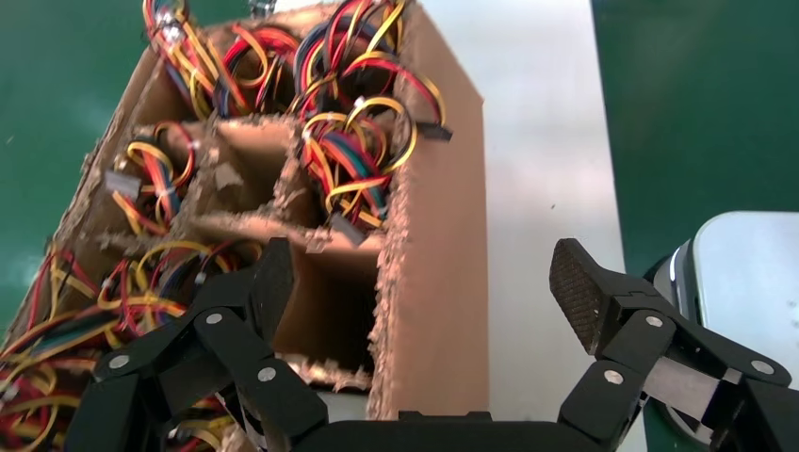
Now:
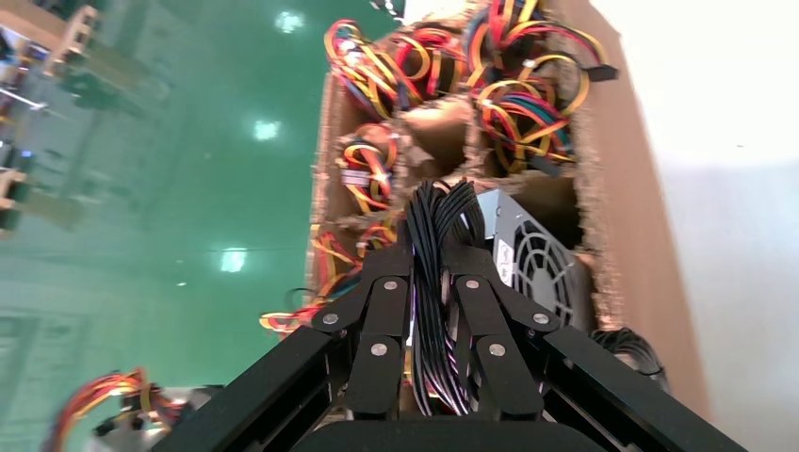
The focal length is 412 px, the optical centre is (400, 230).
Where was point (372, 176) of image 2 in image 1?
[152, 188]
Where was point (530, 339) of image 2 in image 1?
on the gripper
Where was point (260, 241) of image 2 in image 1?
hidden
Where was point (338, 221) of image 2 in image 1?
[99, 237]
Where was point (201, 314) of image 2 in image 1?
out of view
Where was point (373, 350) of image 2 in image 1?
on the gripper
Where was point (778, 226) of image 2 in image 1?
hidden
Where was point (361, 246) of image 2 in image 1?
[116, 276]
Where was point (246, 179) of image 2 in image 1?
[69, 176]
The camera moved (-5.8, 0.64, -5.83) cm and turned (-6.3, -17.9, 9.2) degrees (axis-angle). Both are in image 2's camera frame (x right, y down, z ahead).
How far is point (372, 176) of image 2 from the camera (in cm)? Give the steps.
Match in image 1: (152, 188)
Lens distortion: small
With the camera's turn undone = (152, 188) rotated by (6.3, 17.9, -9.2) degrees = (295, 176)
Shift in x = 295 − 372 = -77 px
Pixels from centre = 295 − 400 = -105 px
Depth = (focal length × move right − pixels from centre × move ahead) ÷ shift = (412 × (-5.8) − (-105) × (-5.83)) ÷ (-77) = (-2389.6 − 612.15) ÷ (-77) = -3001.75 ÷ (-77) = 39.0 cm
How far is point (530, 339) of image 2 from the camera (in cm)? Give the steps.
Match in image 1: it moves with the camera, so can't triangulate
Estimated depth ≈ 10.8 cm
